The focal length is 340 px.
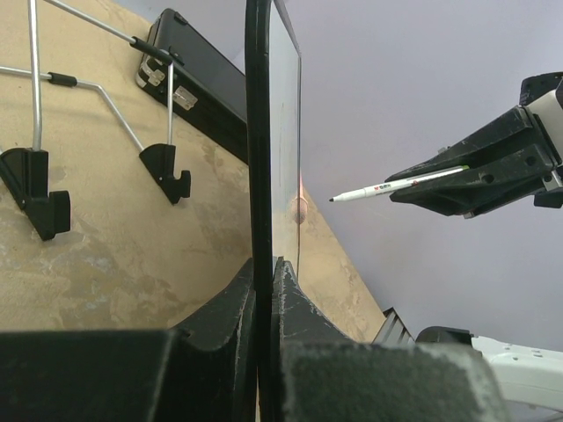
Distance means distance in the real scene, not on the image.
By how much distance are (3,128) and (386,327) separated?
65.2 cm

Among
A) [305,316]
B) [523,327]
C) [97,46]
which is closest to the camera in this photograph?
[305,316]

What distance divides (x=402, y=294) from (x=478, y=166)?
1.571 ft

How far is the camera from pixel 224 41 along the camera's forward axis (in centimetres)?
81.9

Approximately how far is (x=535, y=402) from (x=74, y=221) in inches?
20.00

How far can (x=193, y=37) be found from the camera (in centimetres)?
58.3

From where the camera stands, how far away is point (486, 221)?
25.78 inches

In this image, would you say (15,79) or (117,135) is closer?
(15,79)

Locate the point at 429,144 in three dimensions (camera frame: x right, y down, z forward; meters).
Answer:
(0.288, -0.140, 0.689)

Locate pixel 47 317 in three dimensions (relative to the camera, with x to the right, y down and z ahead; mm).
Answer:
(-162, 70, 228)

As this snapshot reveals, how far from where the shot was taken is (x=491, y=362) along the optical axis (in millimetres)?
394

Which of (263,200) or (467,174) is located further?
(467,174)

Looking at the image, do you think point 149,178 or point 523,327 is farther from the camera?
point 523,327

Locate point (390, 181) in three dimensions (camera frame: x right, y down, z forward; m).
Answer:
(0.096, -0.030, 0.318)

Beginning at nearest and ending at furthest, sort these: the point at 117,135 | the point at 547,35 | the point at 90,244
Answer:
the point at 90,244 < the point at 117,135 < the point at 547,35

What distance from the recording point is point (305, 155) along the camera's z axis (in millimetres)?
815

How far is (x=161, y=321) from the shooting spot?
294 millimetres

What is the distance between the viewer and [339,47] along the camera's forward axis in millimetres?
760

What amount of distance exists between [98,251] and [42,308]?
65mm

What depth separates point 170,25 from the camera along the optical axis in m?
0.54

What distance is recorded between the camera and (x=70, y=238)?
0.896ft

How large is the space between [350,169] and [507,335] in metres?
0.45

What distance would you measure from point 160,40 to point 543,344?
83.0 cm
